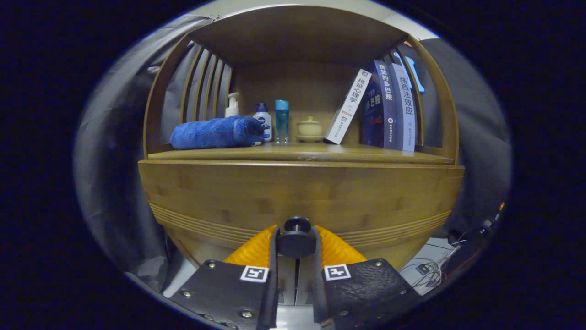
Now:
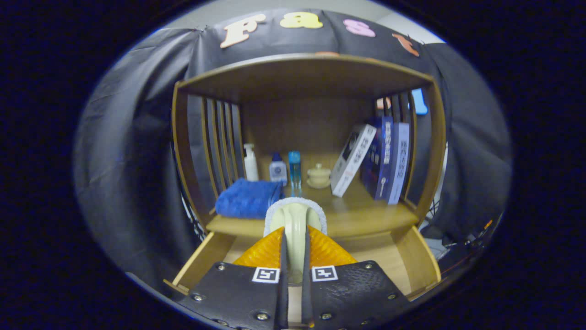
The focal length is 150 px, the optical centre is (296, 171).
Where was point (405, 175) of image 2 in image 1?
[415, 115]
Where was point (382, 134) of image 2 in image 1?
[377, 74]
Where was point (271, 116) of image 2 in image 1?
[263, 76]
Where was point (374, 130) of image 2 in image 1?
[369, 73]
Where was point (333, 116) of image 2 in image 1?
[327, 77]
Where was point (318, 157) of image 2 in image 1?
[310, 114]
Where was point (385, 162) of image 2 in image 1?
[388, 99]
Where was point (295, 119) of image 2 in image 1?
[287, 78]
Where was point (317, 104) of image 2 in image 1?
[310, 66]
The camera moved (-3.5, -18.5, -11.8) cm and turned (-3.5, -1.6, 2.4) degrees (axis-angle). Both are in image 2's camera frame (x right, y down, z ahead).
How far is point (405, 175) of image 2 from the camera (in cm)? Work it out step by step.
In image 1: (415, 115)
Lens distortion: too large to triangulate
Estimated depth ≈ 33.8 cm
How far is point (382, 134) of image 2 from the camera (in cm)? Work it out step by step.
In image 1: (377, 74)
Lens distortion: too large to triangulate
Estimated depth ≈ 33.7 cm
